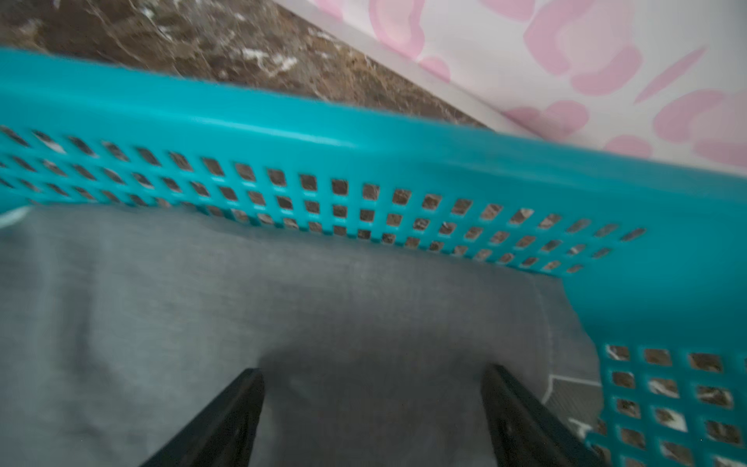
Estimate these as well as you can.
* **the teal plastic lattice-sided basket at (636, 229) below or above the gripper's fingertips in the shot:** Above
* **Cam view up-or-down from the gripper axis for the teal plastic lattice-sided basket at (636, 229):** Up
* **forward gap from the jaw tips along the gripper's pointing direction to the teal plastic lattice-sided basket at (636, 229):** 2.2 centimetres
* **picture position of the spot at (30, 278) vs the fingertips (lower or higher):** Higher
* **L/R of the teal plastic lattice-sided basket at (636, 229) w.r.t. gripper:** Right
